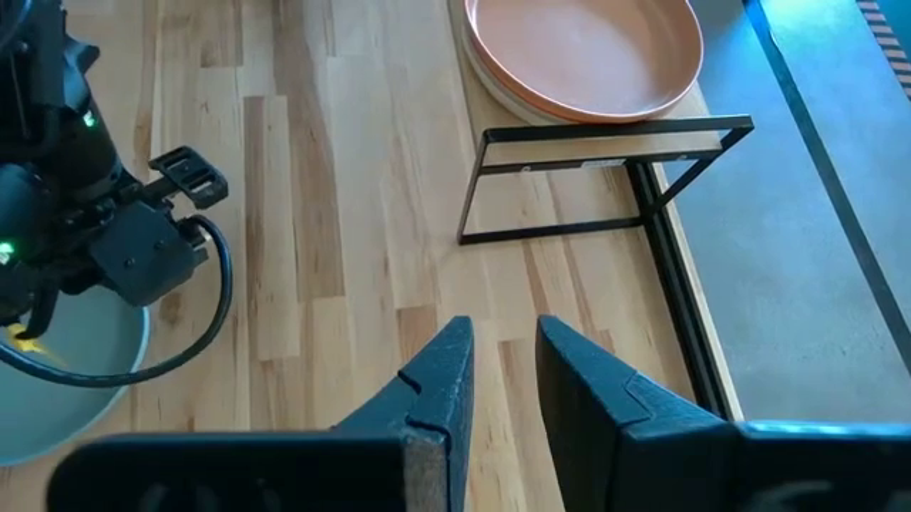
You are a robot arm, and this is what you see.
Would the terracotta orange plate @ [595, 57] remain out ahead of the end effector after it moves 20 centimetres forward? Answer: Yep.
What lateral offset do the fingertips have to make up to be aligned with the terracotta orange plate? Use centimeters. Roughly is fine. Don't use digits. Answer: Right ten centimetres.
